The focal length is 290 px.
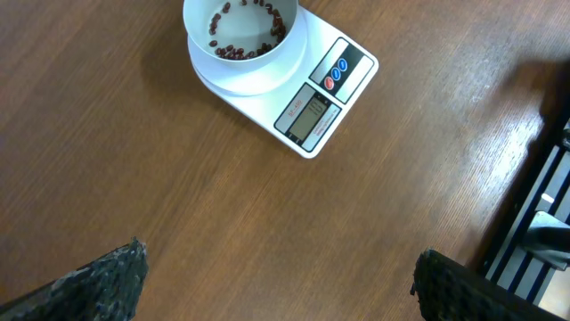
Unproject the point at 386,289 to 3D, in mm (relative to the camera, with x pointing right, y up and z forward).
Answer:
(116, -148, 332)

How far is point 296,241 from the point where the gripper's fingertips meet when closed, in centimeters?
25.6

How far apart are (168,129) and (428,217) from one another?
0.34 meters

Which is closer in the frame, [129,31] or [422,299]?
[422,299]

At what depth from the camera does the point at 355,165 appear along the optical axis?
354 mm

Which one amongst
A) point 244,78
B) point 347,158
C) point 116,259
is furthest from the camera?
point 347,158

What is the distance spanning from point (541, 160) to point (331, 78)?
0.27 m

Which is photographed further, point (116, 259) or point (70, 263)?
point (70, 263)

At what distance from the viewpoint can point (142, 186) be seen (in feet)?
1.18

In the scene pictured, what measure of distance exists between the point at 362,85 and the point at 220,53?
0.17 m

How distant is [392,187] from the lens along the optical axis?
34.9 cm

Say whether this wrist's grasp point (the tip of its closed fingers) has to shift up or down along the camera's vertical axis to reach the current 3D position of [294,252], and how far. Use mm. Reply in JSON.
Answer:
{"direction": "down", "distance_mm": 74}

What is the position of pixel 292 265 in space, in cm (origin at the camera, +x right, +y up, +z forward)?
(0.8, -12.2, 33.9)

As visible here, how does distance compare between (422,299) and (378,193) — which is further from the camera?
(378,193)

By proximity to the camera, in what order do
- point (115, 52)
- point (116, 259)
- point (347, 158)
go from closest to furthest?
point (116, 259) < point (347, 158) < point (115, 52)

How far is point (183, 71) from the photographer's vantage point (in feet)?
1.25

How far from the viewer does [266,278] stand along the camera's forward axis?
338 millimetres

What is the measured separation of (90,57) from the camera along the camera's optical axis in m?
0.39

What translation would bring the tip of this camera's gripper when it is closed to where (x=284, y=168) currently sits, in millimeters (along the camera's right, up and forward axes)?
(0, 24, 261)

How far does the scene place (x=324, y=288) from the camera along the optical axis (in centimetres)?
33.4

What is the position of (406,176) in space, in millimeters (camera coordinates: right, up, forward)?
(147, -18, 351)

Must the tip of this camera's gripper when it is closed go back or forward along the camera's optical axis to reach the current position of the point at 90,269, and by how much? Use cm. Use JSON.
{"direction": "back", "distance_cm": 2.3}

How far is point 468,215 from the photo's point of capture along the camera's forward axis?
1.122 feet

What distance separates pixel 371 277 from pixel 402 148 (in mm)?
159

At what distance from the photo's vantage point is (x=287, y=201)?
1.150ft

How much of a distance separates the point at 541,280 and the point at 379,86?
284mm

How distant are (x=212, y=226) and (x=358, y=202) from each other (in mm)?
178
